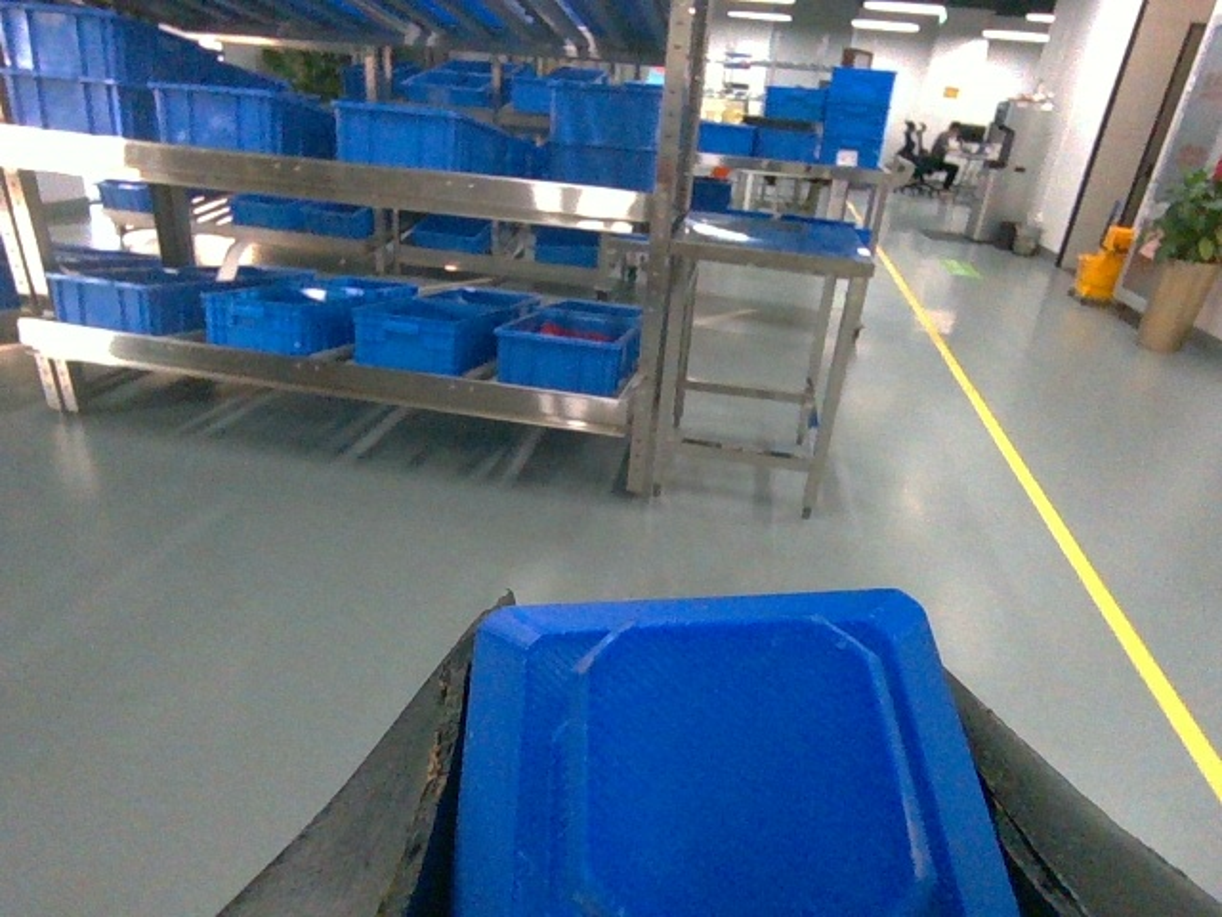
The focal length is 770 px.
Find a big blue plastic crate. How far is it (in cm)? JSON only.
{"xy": [757, 753], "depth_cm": 6.7}
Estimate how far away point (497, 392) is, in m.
2.137
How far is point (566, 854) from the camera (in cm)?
6.2
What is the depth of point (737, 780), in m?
0.066
